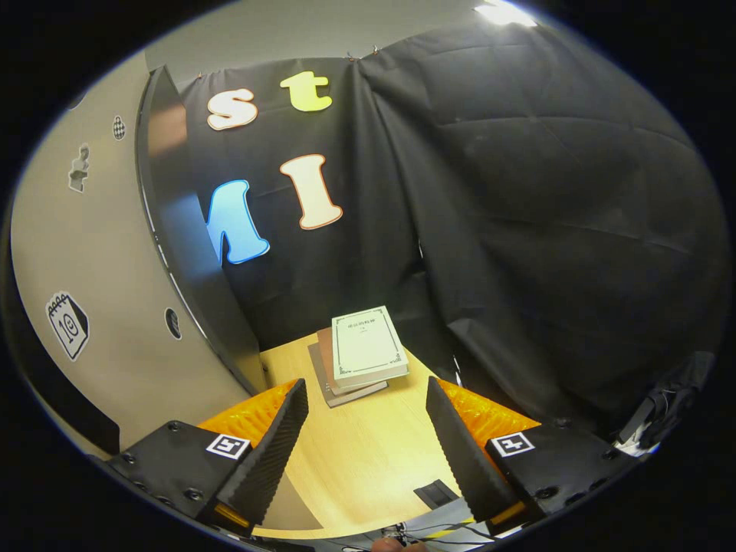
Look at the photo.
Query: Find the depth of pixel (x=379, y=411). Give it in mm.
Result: Its depth is about 509 mm.
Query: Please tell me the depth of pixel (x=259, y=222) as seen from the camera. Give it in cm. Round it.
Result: 75 cm from the camera.
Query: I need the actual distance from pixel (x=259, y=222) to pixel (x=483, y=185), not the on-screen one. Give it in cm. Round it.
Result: About 74 cm apart.
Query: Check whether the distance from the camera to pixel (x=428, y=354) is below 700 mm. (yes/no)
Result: No
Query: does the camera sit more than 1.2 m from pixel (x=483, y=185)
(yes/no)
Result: No
